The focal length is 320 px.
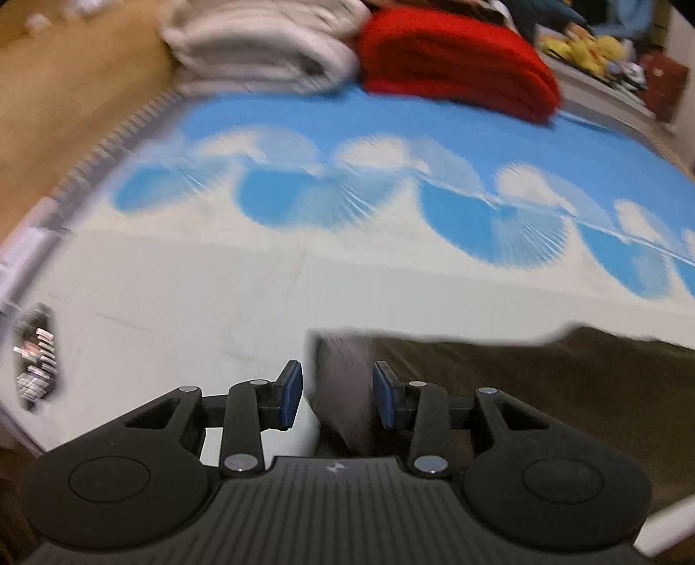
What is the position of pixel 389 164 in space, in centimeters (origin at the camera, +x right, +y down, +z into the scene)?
(7.8, -20.4, 49.0)

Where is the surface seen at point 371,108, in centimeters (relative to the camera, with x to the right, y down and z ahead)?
(6.7, -40.1, 63.2)

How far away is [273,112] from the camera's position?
0.619 meters

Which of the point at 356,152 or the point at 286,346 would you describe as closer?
the point at 286,346

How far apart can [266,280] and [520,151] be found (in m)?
0.571

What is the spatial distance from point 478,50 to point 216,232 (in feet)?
2.488

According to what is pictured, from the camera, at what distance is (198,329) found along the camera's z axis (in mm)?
322

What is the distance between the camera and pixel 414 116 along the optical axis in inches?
24.15

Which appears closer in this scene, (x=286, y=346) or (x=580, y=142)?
(x=286, y=346)

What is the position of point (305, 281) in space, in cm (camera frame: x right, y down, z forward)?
(-4.0, -1.0, 35.5)

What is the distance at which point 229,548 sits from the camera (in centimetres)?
3.7

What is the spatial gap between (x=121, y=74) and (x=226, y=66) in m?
0.318

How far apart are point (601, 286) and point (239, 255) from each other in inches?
19.67

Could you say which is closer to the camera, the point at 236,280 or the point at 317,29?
the point at 236,280

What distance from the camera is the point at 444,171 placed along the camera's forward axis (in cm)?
48.6

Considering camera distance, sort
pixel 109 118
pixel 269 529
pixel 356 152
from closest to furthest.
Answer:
pixel 269 529
pixel 356 152
pixel 109 118

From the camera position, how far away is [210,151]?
52.5 centimetres

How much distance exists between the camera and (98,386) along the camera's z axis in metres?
0.272

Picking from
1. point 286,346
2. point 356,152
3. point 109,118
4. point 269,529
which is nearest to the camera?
point 269,529

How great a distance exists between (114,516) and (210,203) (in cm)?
46.1

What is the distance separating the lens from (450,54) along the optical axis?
2.053 ft

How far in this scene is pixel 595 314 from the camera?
1.060 ft

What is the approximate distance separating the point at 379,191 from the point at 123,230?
39.6cm
